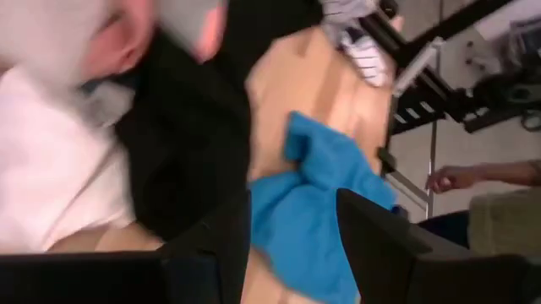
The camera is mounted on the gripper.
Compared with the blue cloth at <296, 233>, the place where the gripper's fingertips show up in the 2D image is higher.
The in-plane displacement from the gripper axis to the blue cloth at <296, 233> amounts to 1in right and 7in down.
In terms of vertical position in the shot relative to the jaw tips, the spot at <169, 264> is further down.
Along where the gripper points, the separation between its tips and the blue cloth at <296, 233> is 9in.
